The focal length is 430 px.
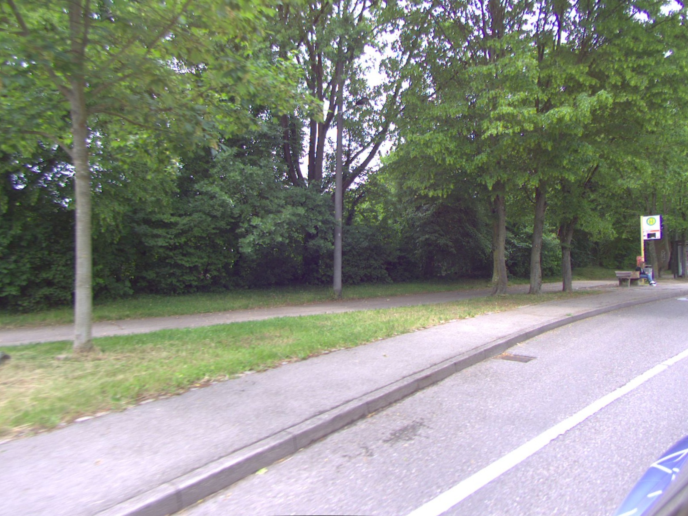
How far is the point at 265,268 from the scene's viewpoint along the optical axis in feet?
60.2

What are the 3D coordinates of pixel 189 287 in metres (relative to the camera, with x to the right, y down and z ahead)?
(-5.73, 1.04, 15.58)

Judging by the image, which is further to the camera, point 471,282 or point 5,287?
point 471,282

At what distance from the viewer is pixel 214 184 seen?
15271 mm

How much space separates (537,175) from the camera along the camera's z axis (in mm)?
13450

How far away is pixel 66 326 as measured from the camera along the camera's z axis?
31.6 ft

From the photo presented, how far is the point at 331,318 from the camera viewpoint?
932 centimetres

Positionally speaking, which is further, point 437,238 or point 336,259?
point 437,238

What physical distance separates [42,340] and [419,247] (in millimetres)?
19331

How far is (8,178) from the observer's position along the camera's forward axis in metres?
11.9

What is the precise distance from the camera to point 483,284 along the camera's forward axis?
22.9 m

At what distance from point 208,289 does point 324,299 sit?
14.8 feet

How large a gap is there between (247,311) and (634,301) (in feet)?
38.9

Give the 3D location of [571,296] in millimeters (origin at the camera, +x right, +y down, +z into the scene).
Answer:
(7899, 1270, 15276)

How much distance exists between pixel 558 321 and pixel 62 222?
44.6ft

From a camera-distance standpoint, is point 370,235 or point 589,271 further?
point 589,271

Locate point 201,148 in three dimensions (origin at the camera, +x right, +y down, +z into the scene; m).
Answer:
(-2.05, -1.50, 5.99)

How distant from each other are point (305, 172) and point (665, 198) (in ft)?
77.6

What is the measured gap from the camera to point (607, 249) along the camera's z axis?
4098 cm

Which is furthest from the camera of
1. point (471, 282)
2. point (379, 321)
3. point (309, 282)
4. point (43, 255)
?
point (471, 282)

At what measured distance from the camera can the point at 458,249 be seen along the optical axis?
2357 cm

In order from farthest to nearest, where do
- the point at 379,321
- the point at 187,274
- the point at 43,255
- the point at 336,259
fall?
the point at 336,259
the point at 187,274
the point at 43,255
the point at 379,321

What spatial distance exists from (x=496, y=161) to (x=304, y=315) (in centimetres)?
790
